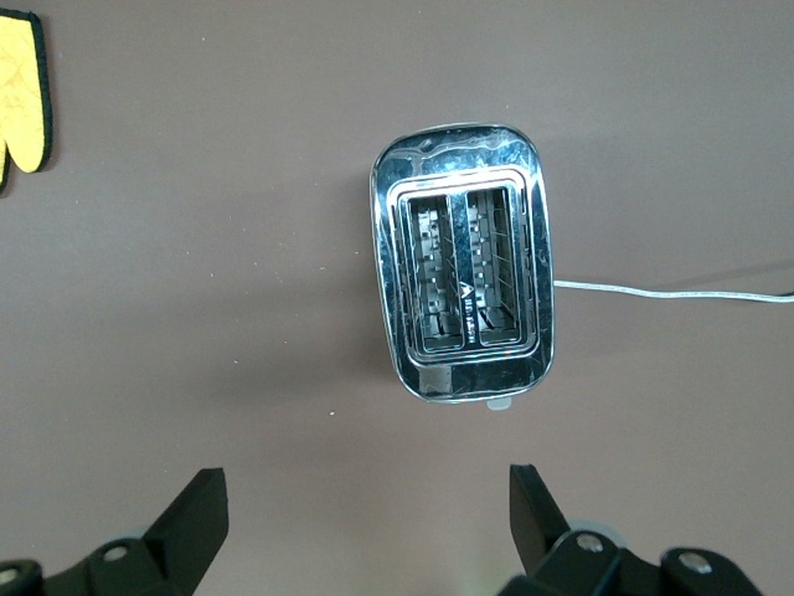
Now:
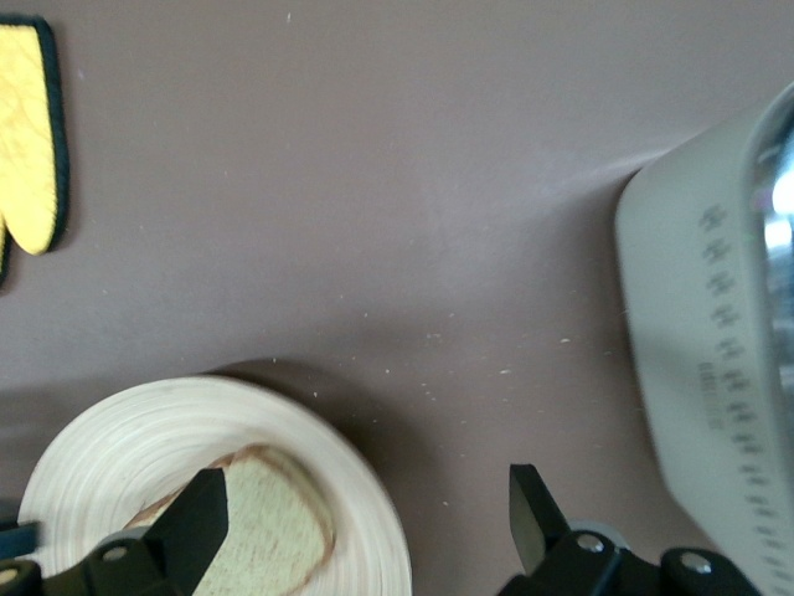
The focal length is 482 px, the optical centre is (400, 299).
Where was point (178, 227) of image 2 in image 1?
[128, 165]
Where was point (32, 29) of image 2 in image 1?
[28, 21]
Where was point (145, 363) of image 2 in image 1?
[104, 249]
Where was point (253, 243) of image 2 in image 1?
[176, 180]
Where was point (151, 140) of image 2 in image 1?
[111, 107]
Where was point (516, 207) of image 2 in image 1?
[332, 174]
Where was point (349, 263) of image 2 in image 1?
[235, 197]
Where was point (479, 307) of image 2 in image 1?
[308, 229]
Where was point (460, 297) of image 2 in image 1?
[298, 223]
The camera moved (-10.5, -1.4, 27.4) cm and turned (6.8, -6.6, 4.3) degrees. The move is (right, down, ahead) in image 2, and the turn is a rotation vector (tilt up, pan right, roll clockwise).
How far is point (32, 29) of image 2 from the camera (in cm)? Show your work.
In image 1: (28, 21)
Lens distortion: small
Corrected for the turn = (28, 21) rotated by (-6.8, 6.6, -4.3) degrees = (111, 132)
Disparity in y = 132 - 29 = 103 px
Pixels from centre = 132 - 299 = -167 px
Depth = (focal length * move down - pixels from centre * move ahead) / disparity = (482 * (-1.4) - (-167) * 27.4) / 103 = (-674.8 - (-4575.8)) / 103 = 3901 / 103 = 37.9 cm
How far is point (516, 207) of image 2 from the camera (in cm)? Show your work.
In image 1: (332, 174)
Lens distortion: small
Corrected for the turn = (332, 174) rotated by (-6.8, 6.6, -4.3) degrees = (382, 238)
Disparity in x = 382 - 516 = -134 px
Pixels from centre = 382 - 400 = -18 px
Depth = (focal length * move right - pixels from centre * move ahead) / disparity = (482 * (-10.5) - (-18) * 27.4) / (-134) = (-5061 - (-493.2)) / (-134) = -4567.8 / (-134) = 34.1 cm
